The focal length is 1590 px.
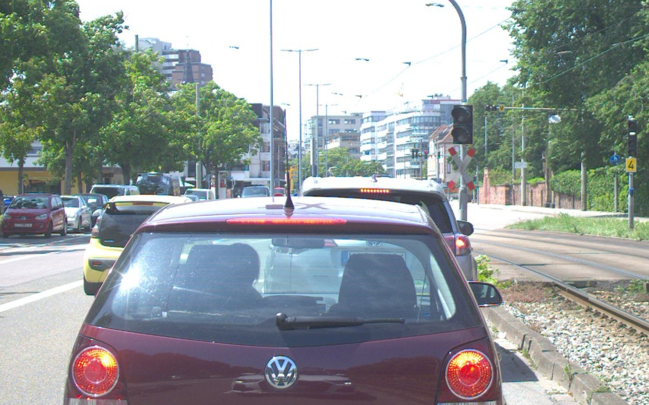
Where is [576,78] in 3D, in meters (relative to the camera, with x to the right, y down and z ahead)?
(11.88, -5.82, 74.78)

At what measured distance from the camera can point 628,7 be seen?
71444 millimetres

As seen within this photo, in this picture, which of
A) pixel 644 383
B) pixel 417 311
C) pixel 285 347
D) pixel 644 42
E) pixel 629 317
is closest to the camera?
pixel 285 347

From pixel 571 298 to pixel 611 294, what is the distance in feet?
4.48

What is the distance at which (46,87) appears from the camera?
206ft

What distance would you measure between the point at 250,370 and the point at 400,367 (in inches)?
19.3

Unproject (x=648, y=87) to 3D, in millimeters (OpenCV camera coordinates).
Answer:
(14118, -4988, 69055)

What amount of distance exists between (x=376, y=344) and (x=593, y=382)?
273 inches

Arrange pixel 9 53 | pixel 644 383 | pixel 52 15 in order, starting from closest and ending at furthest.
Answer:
pixel 644 383 → pixel 9 53 → pixel 52 15

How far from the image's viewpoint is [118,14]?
73067 millimetres

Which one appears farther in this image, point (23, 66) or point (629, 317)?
point (23, 66)

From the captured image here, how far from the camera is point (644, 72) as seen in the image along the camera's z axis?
7131cm

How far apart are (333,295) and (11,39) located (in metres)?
46.2

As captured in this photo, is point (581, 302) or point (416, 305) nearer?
point (416, 305)

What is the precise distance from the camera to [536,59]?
7746cm

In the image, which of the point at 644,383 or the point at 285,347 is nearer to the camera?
the point at 285,347

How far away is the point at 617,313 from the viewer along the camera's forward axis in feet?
63.7

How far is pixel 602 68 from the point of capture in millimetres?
74612

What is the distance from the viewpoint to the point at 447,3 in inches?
1464

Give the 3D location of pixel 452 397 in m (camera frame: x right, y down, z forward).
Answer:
(0.42, 0.64, 5.21)

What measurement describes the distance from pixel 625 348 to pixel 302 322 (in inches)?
410

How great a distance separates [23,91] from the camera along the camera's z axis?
62.2m

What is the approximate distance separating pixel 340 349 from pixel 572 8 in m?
70.7
